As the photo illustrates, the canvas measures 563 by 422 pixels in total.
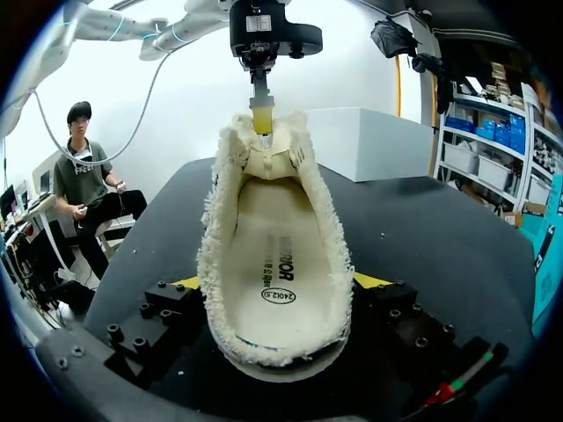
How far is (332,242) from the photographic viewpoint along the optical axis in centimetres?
8.9

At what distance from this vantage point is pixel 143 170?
1.279m

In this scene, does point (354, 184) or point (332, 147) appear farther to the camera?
point (332, 147)

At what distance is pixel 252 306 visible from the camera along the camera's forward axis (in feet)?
0.269

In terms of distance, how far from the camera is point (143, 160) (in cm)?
124.0

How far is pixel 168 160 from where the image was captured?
131.3 cm

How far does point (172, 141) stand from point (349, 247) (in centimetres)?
157.5

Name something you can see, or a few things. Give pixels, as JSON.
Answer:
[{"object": "pale insole", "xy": [277, 256]}]

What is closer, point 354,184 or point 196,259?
point 196,259

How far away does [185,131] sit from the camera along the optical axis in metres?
1.250

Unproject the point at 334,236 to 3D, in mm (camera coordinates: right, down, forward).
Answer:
(25, 14, 89)

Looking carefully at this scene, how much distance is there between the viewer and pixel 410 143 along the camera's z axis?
0.337 m

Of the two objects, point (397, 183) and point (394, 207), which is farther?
point (397, 183)

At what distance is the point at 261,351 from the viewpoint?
54mm

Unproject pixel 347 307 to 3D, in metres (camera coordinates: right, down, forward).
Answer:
(0.029, 0.044, 0.072)

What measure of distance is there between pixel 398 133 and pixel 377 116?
0.073 meters

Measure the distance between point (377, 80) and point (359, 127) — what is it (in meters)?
1.780

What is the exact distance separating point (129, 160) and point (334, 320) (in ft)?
6.081
